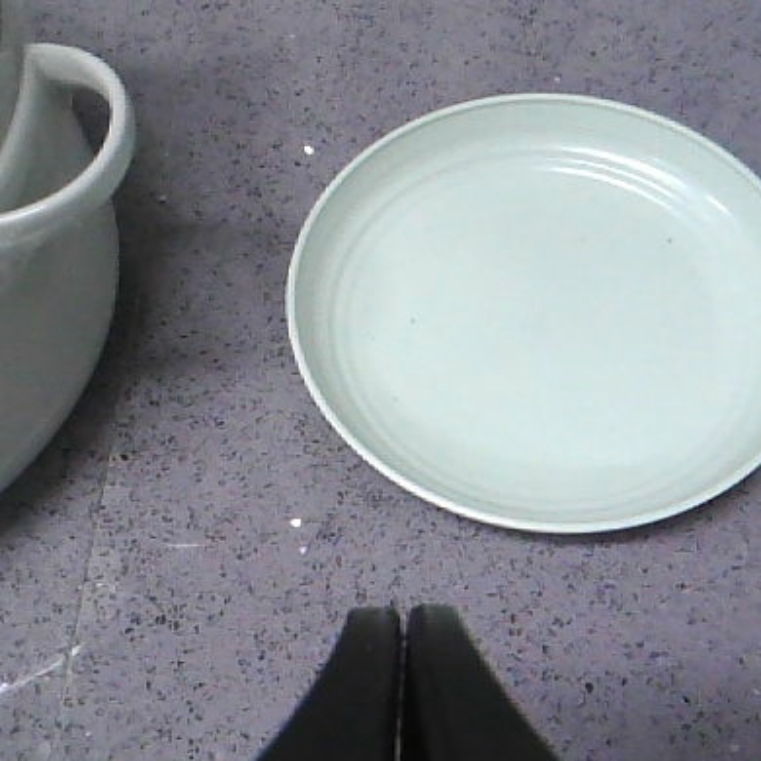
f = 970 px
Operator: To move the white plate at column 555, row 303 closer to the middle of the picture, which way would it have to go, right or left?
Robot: left
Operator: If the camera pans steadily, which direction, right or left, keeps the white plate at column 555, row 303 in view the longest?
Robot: right
